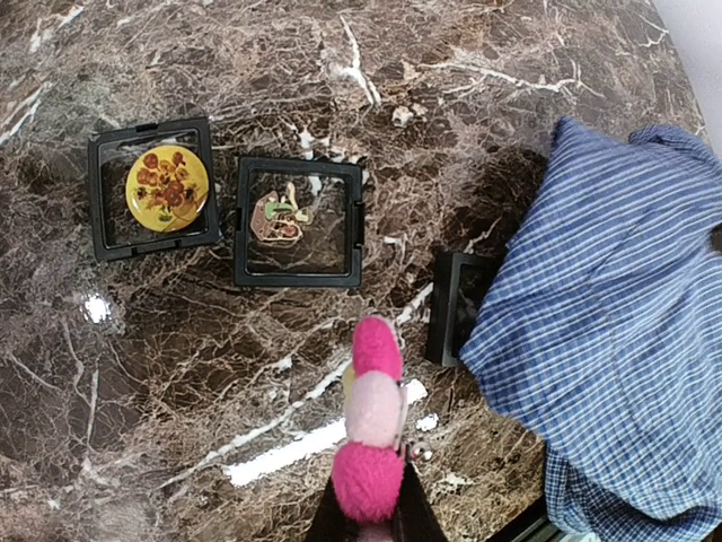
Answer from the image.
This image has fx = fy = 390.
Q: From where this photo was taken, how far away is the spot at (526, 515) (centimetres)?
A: About 6.8 centimetres.
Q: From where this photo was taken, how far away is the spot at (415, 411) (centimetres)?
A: About 23.4 centimetres.
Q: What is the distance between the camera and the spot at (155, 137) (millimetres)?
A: About 179 millimetres.
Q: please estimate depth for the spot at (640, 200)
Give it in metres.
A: About 0.197 metres.
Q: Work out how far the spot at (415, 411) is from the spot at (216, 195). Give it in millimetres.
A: About 177 millimetres.
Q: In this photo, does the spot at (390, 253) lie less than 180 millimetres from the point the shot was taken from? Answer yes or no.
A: No.
